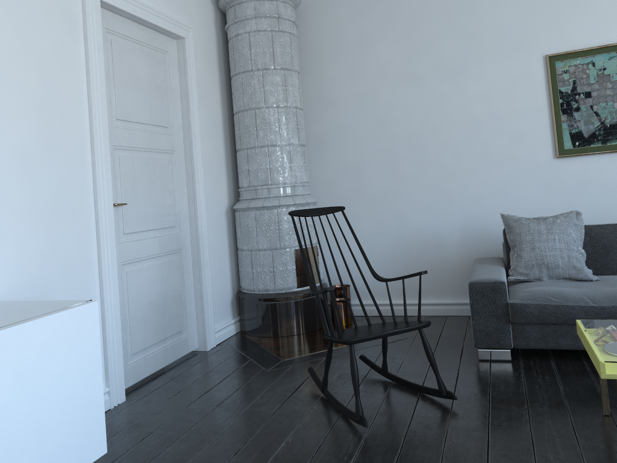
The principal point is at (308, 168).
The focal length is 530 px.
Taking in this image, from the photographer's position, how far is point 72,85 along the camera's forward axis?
2.92 meters

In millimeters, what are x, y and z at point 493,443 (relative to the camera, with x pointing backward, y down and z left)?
(-2205, 1143, -770)

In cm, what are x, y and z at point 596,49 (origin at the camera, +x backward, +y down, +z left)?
(-406, -91, -220)

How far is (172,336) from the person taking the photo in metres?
3.68

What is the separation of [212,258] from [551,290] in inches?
95.1

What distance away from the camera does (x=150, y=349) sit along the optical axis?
343 cm

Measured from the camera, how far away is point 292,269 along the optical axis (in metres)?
4.21

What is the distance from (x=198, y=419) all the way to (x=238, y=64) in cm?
274

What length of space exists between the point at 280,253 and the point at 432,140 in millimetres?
1579

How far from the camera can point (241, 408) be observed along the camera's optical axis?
9.17ft

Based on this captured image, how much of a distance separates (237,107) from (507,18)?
2.31 metres

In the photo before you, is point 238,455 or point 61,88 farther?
point 61,88

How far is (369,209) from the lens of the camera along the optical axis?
4.63 meters

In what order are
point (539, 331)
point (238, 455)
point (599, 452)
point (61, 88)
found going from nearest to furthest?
point (599, 452) < point (238, 455) < point (61, 88) < point (539, 331)

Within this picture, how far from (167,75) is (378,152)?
187 centimetres

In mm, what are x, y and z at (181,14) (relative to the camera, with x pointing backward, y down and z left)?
(-4066, -1180, 972)

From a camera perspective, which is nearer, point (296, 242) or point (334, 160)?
point (296, 242)

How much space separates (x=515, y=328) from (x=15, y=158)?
2876mm

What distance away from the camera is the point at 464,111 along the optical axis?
438 cm

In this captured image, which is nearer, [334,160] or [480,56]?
[480,56]

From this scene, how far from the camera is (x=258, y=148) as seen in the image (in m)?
4.30

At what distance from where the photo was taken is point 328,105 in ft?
15.7

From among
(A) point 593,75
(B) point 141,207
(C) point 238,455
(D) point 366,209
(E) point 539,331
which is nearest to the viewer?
(C) point 238,455
